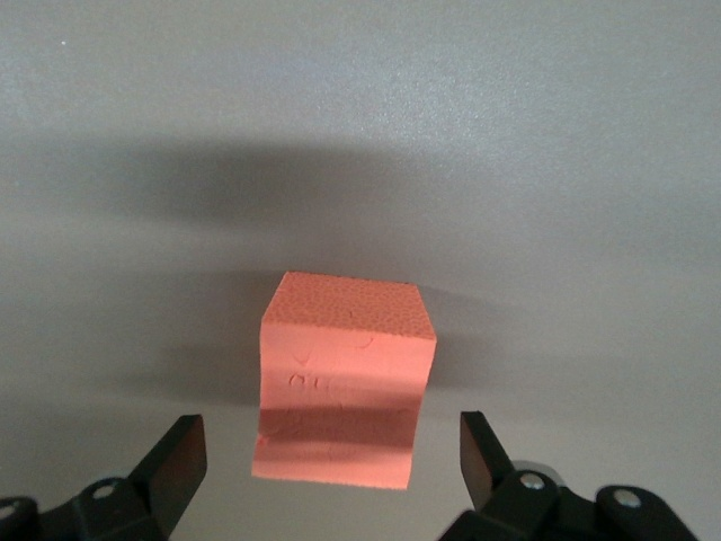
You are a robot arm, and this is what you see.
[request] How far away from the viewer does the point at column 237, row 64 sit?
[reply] It's about 16.1cm away.
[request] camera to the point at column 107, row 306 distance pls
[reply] Around 18.7cm.
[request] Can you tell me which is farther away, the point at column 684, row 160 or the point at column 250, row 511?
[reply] The point at column 250, row 511 is farther.
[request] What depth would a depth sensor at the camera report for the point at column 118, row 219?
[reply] Around 17.7cm.
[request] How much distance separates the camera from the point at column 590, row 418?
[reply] It's about 20.5cm away.
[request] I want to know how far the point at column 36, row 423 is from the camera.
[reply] Looks like 20.3cm.
